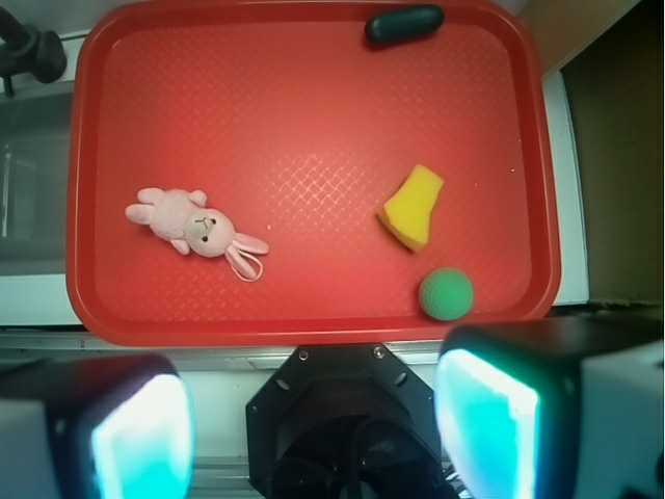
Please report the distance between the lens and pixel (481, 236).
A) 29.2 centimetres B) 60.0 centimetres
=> A
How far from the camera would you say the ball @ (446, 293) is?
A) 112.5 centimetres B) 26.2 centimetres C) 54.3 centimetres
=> B
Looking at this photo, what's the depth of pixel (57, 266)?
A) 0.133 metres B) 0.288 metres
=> B
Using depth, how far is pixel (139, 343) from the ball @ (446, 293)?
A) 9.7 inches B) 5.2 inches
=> A
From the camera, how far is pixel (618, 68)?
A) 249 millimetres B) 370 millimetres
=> A
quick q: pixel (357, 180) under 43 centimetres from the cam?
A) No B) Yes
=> B
